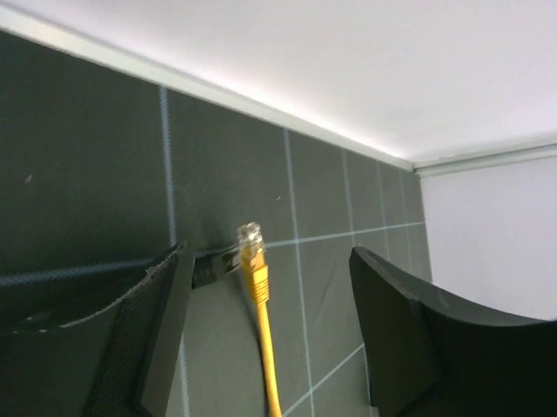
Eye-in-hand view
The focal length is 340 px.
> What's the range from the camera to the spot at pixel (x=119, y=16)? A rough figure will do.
14 cm
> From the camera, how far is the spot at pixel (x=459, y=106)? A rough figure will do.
34 cm
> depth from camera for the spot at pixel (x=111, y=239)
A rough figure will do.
13 cm
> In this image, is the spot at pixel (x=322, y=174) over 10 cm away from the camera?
yes
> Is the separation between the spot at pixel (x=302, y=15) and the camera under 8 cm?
no
